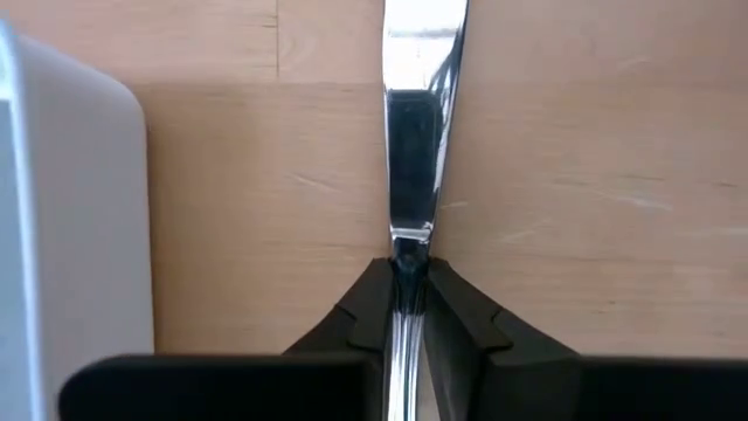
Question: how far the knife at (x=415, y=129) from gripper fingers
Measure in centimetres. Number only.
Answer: 4.1

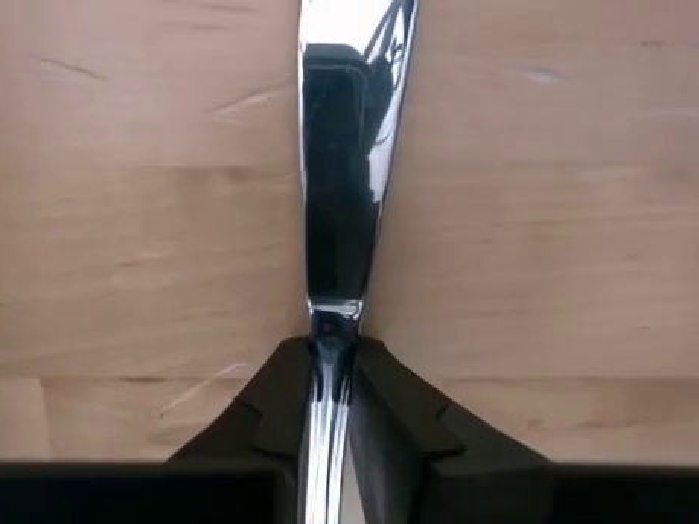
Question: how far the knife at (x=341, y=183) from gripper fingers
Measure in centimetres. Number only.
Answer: 4.0

